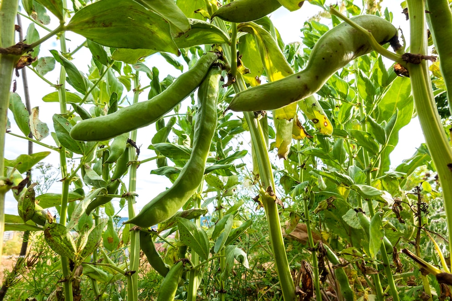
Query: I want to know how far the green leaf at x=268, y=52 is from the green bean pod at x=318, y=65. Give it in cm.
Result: 9.4 cm
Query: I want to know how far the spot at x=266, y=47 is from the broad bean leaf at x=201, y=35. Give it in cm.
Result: 6.6 cm
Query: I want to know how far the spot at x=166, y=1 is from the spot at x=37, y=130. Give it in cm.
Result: 20.8 cm
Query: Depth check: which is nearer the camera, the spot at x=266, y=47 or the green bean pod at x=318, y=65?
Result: The green bean pod at x=318, y=65
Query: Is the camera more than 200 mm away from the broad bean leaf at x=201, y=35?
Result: Yes
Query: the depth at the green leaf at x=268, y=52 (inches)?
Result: 13.2 in
